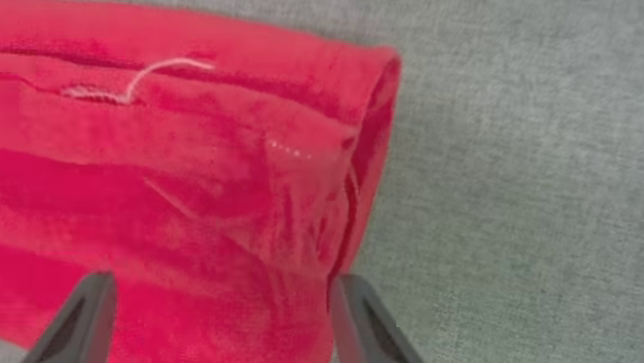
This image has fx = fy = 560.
What's the distance from my viewpoint to pixel 3,169 in mm? Answer: 162 mm.
delta depth pixel 428,9 vs pixel 107,133 in mm? Answer: 23 mm.
Pixel 148,114 — depth in mm? Answer: 144 mm.
Estimate depth: pixel 456,46. Give it in mm. Answer: 170 mm.
Tell me the distance from the camera to pixel 465,60. Give it in mm. Answer: 170 mm.
What depth would a depth sensor at the camera report for pixel 123,222 in mm? Answer: 159 mm.
Kindly provide the distance between pixel 456,46 and pixel 107,133. Give it in mm. Answer: 103 mm.
Measure how far pixel 465,60 and pixel 148,114 are from each other. Give it in mm. Answer: 92 mm.
